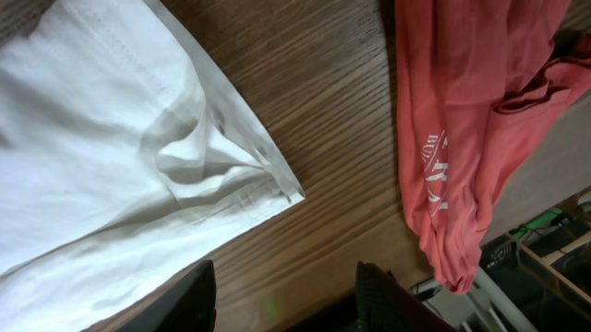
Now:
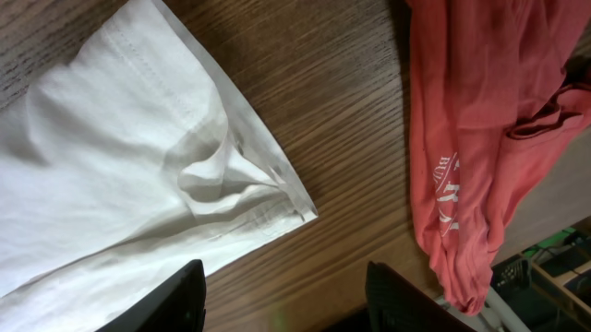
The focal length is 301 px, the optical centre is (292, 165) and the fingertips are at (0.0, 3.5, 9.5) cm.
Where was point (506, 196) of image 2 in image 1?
[494, 174]
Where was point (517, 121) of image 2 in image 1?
[505, 95]
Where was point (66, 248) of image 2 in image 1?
[43, 236]
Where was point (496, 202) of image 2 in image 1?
[484, 180]
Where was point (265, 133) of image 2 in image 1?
[247, 112]
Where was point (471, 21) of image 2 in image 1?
out of view
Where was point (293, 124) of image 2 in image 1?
[276, 102]
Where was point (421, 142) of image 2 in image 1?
[409, 120]
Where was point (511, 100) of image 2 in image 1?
[498, 74]
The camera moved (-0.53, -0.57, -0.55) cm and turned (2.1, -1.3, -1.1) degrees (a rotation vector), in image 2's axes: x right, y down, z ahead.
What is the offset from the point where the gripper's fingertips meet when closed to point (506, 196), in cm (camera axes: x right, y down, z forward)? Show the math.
Same point in image 1: (494, 174)
Lens distortion: small
With the camera's turn undone = (494, 174) rotated by (-2.1, 1.3, 1.1) degrees = (504, 189)
Shift in y = 189 - 196 = -7 px, too small to triangulate
Estimated depth ≈ 22.3 cm
Right of the camera ≈ 16.1 cm
Down from the camera ≈ 2.4 cm
From the fingertips = (right, down, depth) - fingertips = (16.1, 2.4, 22.3) - (0.0, 3.5, 9.5) = (16.1, -1.1, 12.8) cm
Between the fingers? no
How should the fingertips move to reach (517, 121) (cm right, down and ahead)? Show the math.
Same point in image 1: (505, 95)
Lens distortion: small, but the parallax is too slight for a reliable depth
Estimated depth ≈ 18.4 cm
Right of the camera ≈ 14.0 cm
Down from the camera ≈ -2.7 cm
From the fingertips = (right, down, depth) - fingertips = (14.0, -2.7, 18.4) - (0.0, 3.5, 9.5) = (14.0, -6.2, 8.9) cm
Between the fingers? no
